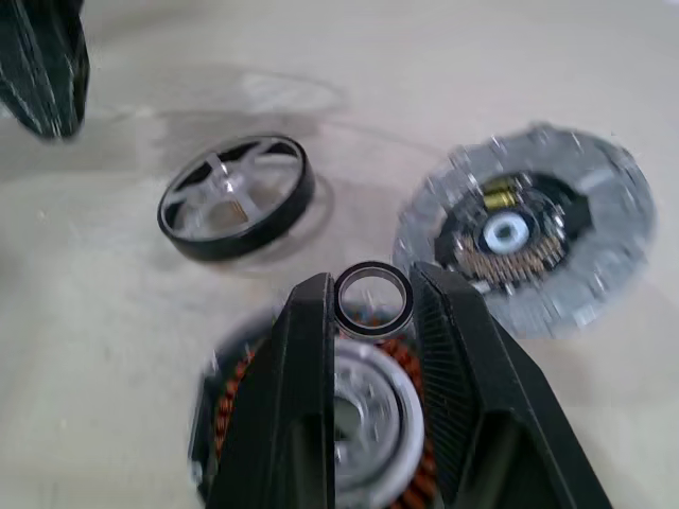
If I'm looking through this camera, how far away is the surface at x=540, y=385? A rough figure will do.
Approx. 0.06 m.
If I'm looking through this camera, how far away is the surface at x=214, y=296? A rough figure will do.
Approx. 0.20 m.
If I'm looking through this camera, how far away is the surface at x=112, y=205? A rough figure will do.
Approx. 0.24 m.
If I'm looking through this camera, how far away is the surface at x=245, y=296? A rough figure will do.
Approx. 0.20 m.
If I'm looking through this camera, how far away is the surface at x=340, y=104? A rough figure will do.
Approx. 0.31 m.
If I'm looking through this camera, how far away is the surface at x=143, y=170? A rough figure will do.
Approx. 0.27 m.
